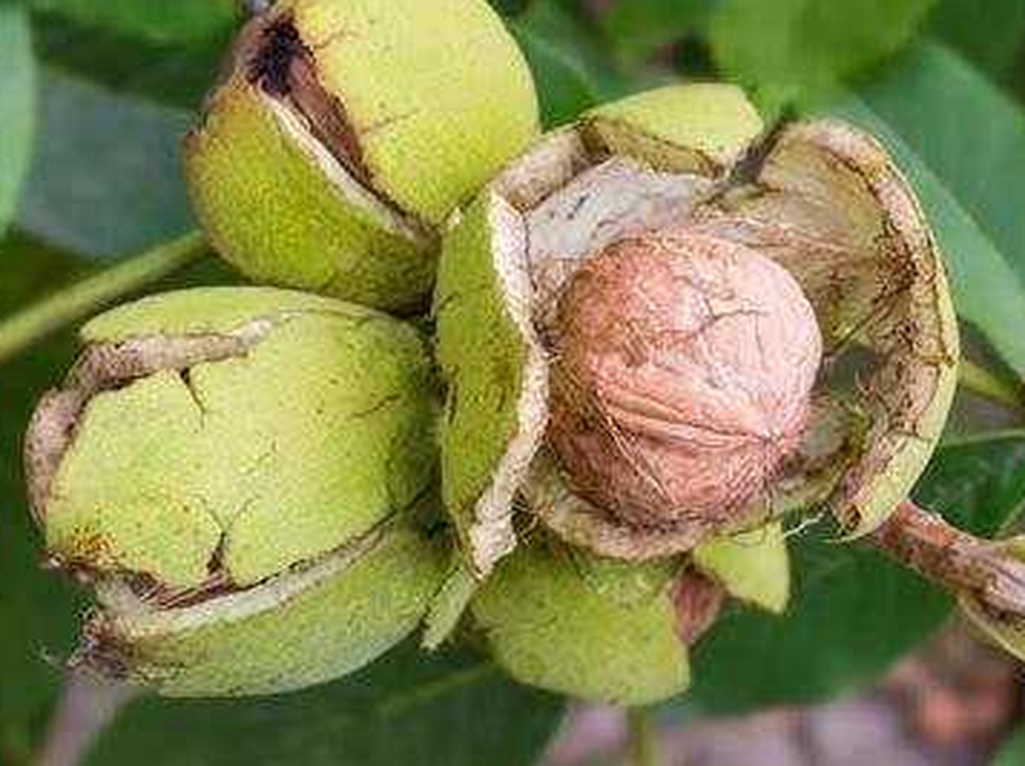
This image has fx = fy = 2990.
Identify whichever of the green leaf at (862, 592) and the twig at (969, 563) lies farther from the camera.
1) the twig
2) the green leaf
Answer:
2
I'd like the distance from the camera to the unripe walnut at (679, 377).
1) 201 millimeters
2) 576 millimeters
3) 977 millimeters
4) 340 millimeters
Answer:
4
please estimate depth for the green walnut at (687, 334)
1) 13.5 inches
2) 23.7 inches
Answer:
1
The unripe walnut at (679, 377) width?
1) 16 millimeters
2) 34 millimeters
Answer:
2
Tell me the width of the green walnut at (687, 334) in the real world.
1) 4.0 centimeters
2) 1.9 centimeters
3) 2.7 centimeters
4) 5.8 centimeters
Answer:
4
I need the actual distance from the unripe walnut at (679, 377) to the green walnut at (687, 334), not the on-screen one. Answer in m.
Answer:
0.005 meters
